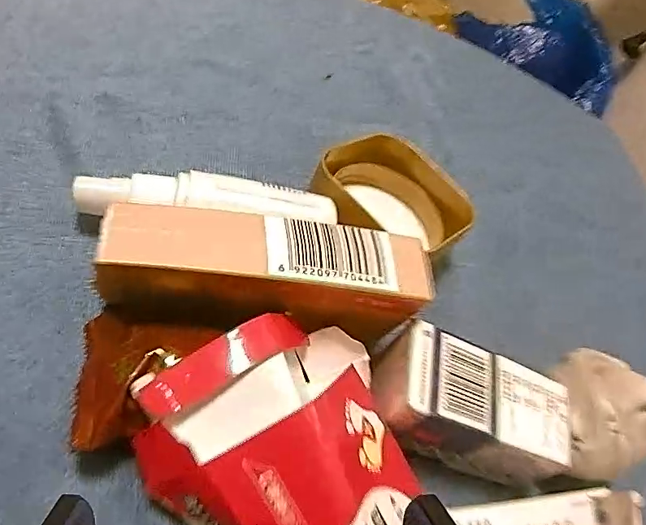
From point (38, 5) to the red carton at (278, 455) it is 31.6 cm.
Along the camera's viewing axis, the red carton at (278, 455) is 11.7 cm out.
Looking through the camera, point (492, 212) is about 28.8 cm away.
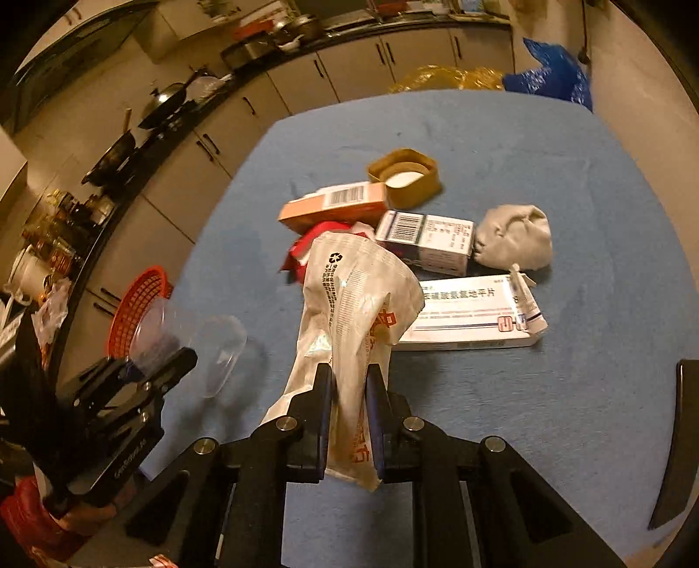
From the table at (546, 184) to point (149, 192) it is 110.0 cm.
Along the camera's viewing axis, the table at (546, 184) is 21.5 cm out.
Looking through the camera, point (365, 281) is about 11.4 cm away.
